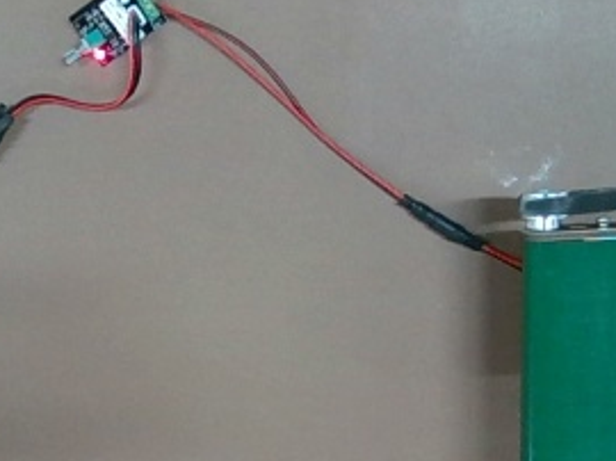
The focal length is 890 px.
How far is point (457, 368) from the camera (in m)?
0.59
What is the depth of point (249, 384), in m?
0.59
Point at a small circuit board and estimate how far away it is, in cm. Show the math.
Position in the image: (122, 12)
Endpoints: (89, 1), (125, 51)
Apparent size = sqrt((125 - 89)**2 + (51 - 1)**2) = 62 px
Actual size ~ 3.6 cm
Depth = focal length * actual size / apparent size = 890 * 3.6 / 62 = 51.7 cm
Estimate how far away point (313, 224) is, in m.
0.57
